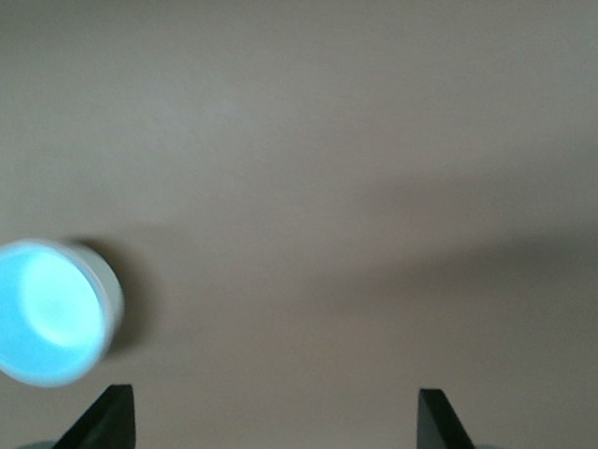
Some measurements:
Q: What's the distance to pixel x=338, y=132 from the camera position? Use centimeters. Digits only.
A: 41.5
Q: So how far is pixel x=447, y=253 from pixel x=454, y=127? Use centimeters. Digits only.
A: 10.8
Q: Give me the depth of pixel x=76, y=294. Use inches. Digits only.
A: 17.5
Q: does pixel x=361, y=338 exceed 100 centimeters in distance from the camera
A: Nope.
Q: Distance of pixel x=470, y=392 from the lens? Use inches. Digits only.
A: 17.2
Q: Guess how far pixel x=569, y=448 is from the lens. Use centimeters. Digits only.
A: 43.2
